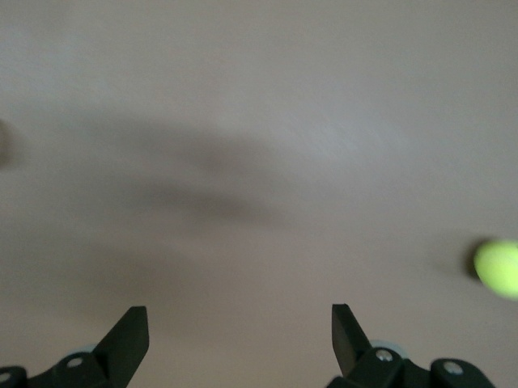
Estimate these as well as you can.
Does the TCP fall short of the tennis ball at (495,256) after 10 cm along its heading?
Yes.
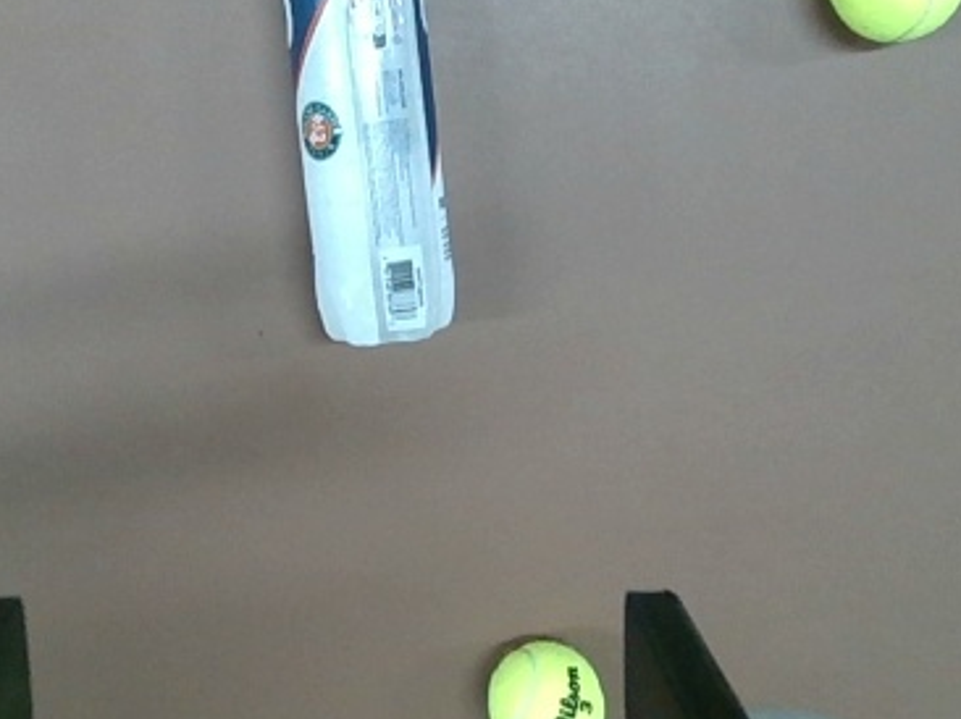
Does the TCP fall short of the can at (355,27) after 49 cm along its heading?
No.
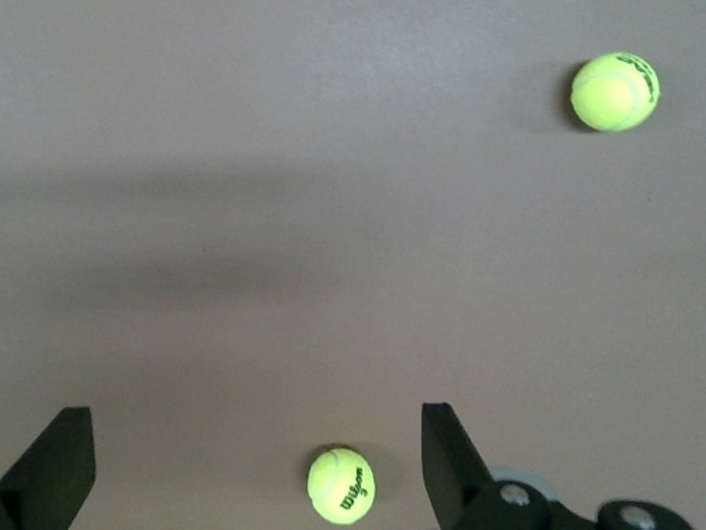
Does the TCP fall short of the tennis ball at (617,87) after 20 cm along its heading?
Yes.
